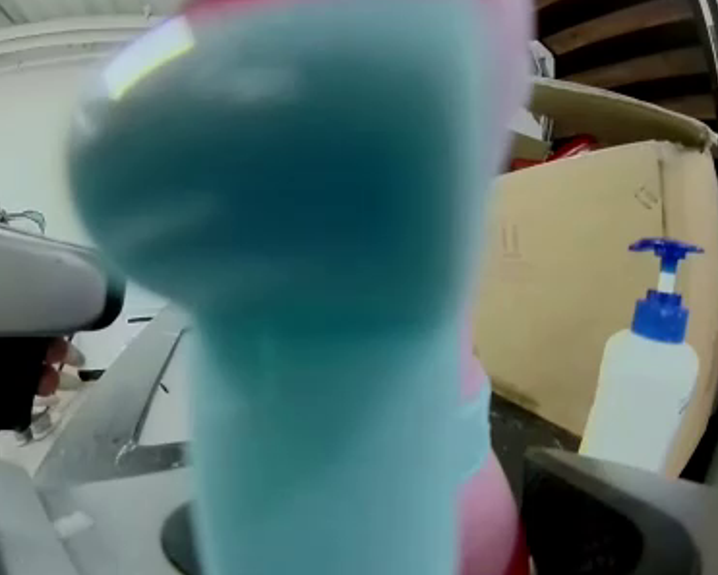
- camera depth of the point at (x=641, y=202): 15.3 centimeters
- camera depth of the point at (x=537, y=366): 27.2 centimeters
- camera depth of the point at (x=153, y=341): 50.2 centimeters
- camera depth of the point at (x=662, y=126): 13.6 centimeters
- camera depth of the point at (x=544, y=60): 88.5 centimeters
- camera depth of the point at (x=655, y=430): 8.9 centimeters
